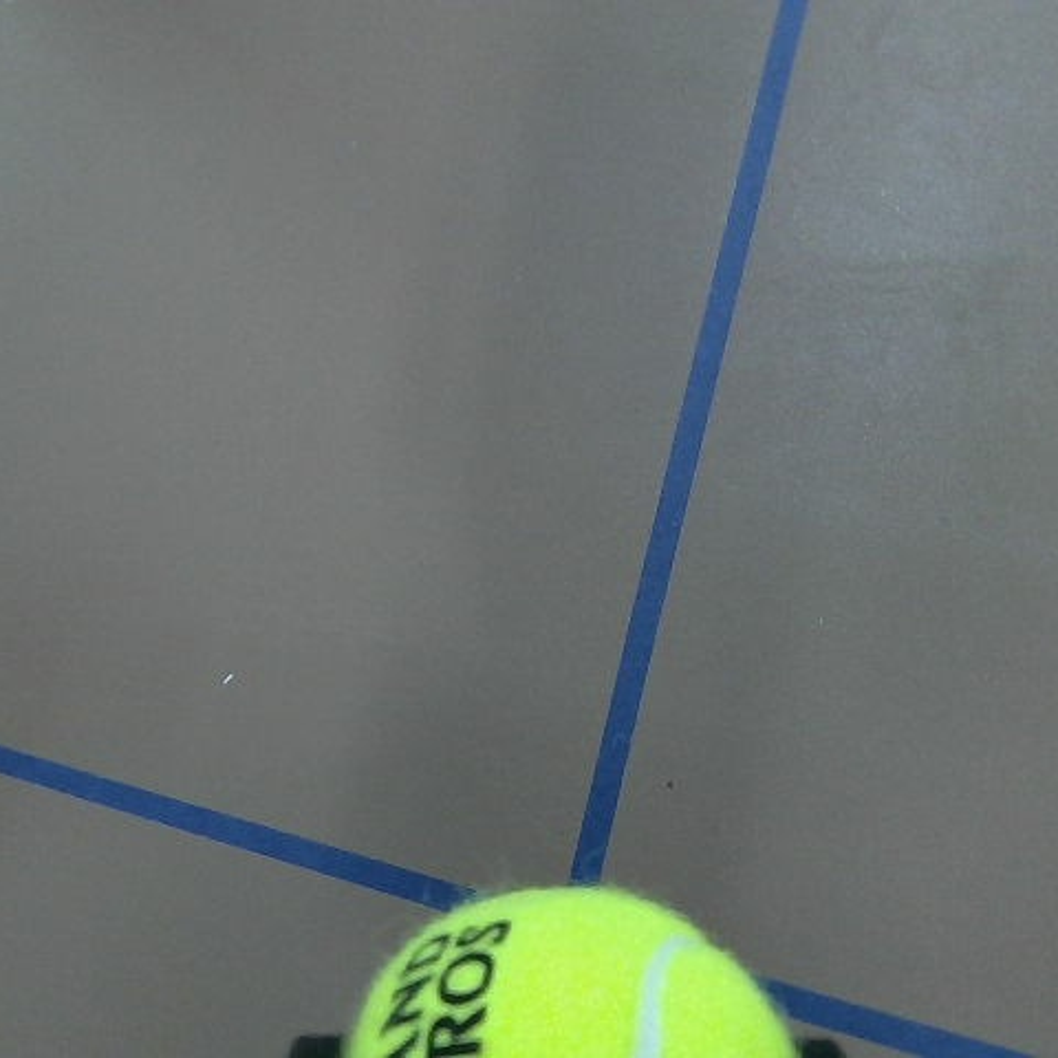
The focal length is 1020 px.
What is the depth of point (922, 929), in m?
0.328
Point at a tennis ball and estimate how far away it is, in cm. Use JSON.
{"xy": [532, 970], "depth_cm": 13.2}
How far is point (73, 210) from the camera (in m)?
0.429
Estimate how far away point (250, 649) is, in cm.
38.4
